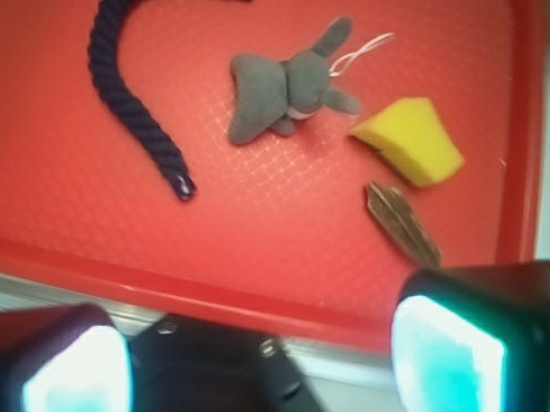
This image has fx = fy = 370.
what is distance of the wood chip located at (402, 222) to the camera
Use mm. The wood chip located at (402, 222) sits about 227 mm away.
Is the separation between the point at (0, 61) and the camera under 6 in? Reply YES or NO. NO.
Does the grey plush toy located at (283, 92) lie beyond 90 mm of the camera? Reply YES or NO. YES.
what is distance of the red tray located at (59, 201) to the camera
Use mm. Close to 221 mm.
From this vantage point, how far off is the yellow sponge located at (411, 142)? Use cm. 22.1 cm from the camera.
